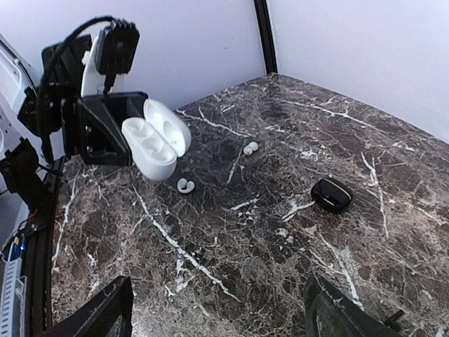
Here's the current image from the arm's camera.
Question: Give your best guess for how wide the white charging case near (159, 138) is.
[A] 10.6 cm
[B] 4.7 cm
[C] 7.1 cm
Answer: B

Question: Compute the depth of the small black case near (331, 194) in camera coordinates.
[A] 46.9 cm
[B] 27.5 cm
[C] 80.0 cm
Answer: B

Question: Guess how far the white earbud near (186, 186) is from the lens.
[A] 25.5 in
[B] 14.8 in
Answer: B

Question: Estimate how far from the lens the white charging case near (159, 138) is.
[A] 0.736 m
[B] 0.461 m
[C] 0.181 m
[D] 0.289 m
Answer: C

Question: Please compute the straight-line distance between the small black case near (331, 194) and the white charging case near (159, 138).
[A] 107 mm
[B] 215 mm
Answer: B

